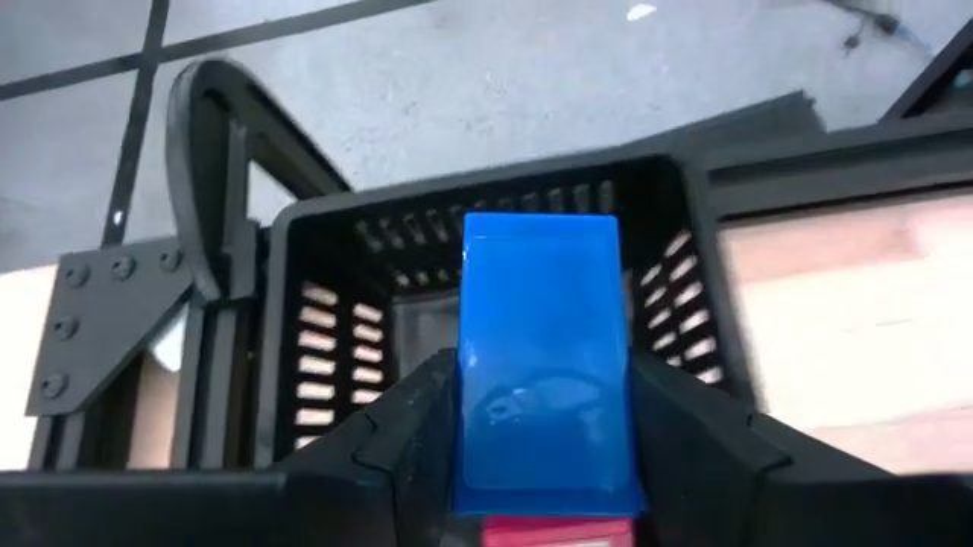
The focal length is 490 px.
width of the blue block @ (538, 365) in scene ... 3.2 cm
front-most of the blue block @ (538, 365), the black basket @ (669, 228) ... the blue block
est. distance the blue block @ (538, 365) to the black basket @ (669, 228) ... 5.4 cm
the blue block @ (538, 365) actual length ... 6.0 cm
